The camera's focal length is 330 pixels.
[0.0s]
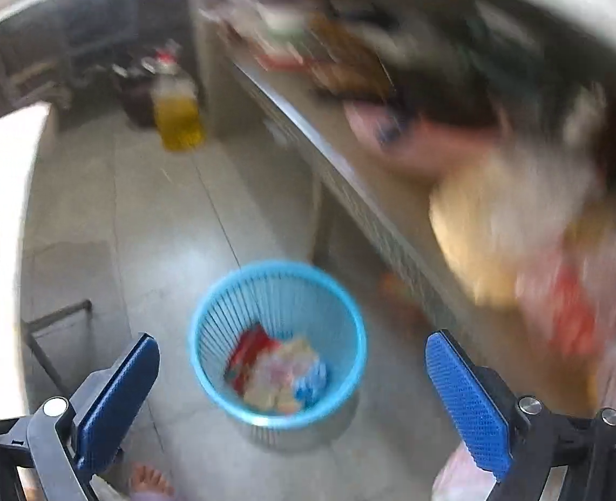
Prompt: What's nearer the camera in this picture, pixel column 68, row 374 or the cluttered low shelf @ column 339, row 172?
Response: cluttered low shelf @ column 339, row 172

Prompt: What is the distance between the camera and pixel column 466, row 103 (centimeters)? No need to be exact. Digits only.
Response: 40

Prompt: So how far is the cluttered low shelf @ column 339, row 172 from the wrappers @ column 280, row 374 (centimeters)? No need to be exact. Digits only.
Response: 38

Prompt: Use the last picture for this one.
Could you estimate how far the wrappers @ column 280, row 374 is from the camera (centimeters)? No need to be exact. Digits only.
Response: 58

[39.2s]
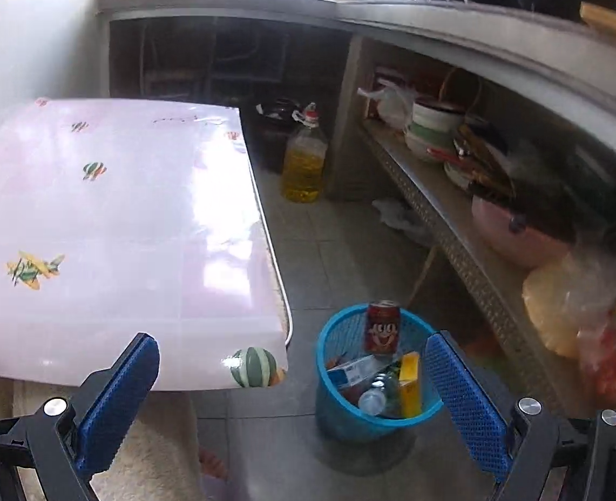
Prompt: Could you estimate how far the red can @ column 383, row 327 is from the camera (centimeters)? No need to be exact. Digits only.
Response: 55

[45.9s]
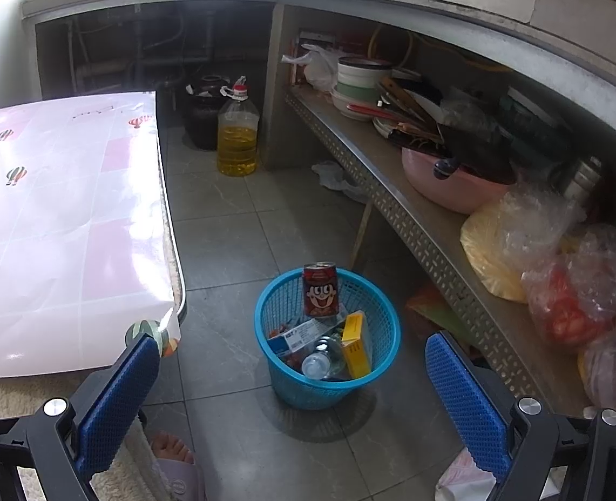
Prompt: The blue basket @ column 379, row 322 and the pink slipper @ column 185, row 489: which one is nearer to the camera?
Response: pink slipper

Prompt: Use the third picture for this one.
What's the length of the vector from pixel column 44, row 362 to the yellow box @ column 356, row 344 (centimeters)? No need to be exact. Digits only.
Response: 42

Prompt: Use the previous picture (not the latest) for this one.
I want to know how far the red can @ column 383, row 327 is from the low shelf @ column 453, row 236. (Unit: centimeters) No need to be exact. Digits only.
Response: 22

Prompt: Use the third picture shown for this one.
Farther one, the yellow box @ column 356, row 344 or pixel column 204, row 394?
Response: pixel column 204, row 394

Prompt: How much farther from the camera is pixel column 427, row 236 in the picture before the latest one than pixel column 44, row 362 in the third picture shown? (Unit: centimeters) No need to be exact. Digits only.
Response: 94

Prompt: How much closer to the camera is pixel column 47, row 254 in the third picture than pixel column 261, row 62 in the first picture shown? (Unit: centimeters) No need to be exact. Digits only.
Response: 48

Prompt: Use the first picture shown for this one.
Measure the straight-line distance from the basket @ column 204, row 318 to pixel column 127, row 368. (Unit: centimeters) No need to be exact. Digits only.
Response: 39

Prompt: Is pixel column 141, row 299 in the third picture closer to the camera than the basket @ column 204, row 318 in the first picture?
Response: yes

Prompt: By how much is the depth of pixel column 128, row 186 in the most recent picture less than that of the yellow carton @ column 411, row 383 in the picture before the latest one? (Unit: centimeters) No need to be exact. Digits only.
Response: 16

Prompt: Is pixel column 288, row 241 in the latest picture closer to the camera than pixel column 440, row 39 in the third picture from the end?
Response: no

